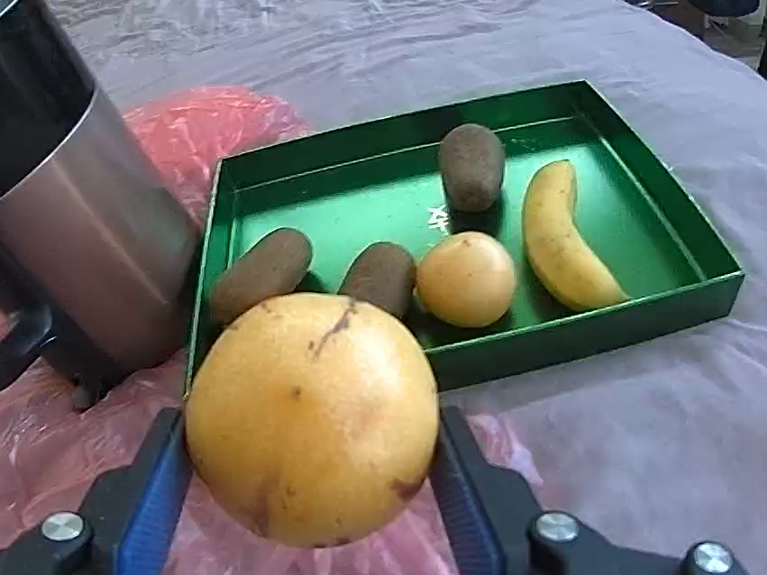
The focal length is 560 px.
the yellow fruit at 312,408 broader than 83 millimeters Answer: no
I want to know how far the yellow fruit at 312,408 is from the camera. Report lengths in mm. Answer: 96 millimeters
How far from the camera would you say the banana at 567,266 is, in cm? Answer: 26.5 centimeters
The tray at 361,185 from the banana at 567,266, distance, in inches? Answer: 6.9 inches
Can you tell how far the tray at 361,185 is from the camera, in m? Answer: 0.400 meters
